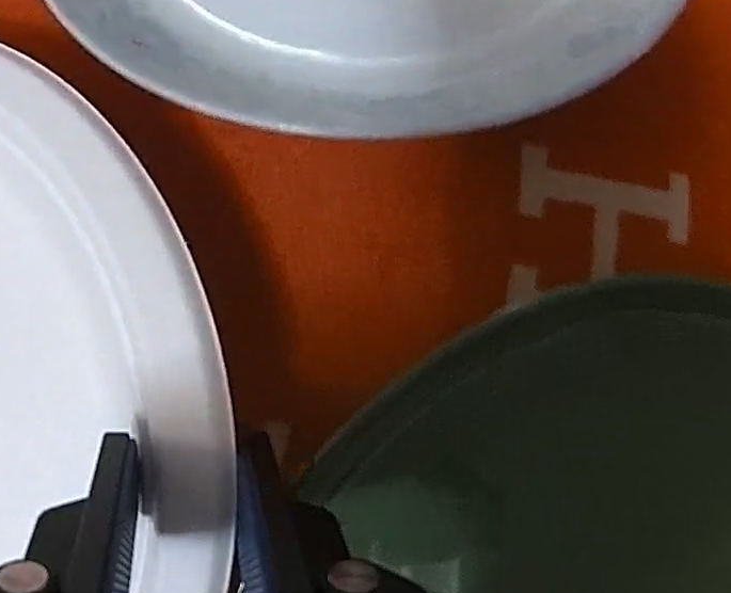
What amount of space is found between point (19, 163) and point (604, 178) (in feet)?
0.452

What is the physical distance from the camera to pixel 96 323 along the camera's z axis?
0.430 ft

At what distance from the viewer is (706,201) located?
150mm

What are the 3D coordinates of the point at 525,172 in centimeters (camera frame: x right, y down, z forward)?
(3.9, -2.9, 15.1)

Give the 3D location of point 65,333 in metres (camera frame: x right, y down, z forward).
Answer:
(-0.066, 0.008, 0.133)

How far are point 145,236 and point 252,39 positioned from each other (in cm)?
5.4

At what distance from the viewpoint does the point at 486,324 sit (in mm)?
127

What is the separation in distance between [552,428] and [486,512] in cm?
2.3

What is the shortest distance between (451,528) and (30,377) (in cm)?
10.1

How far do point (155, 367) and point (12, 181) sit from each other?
58mm

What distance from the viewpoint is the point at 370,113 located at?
121 millimetres

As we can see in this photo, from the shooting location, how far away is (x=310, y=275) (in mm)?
149

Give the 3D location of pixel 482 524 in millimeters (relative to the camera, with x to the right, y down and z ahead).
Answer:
(28, 49, 137)

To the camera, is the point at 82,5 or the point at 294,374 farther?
the point at 294,374

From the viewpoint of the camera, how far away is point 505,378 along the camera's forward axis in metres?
0.133

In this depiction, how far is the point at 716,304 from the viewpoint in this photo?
0.128 meters

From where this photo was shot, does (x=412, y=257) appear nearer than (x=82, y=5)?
No

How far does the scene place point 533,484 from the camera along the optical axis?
0.137m

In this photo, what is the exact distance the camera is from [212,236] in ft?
0.490

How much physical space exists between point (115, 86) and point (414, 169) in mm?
79
